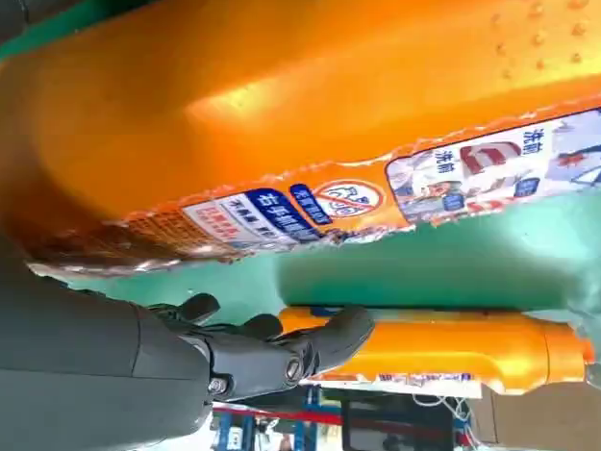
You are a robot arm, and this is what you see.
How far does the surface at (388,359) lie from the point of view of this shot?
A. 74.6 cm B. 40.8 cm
B.
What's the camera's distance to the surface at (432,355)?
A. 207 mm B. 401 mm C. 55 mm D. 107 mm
B.
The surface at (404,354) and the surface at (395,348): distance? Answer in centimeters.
0.9 cm
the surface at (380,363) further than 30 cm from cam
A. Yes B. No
A.
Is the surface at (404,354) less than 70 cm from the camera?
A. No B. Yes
B.
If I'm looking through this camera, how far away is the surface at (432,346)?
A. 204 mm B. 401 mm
B.
